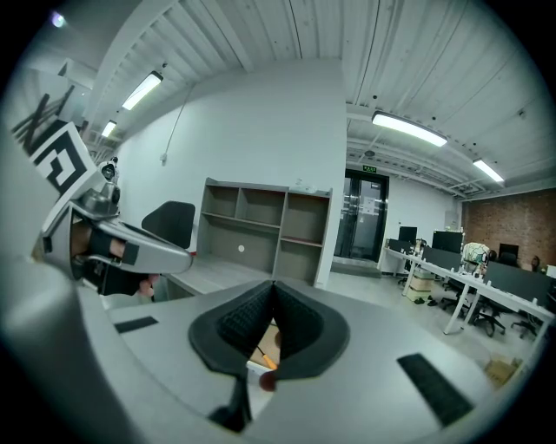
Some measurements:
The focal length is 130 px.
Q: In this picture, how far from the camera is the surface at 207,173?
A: It's about 1048 mm away.
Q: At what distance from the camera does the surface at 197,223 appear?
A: Somewhere near 1072 mm.
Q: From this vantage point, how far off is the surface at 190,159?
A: Estimated at 1114 mm.
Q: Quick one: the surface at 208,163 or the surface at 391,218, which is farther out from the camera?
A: That's the surface at 391,218.
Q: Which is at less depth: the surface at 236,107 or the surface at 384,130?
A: the surface at 236,107
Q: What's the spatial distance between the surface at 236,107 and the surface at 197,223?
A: Close to 1150 mm.
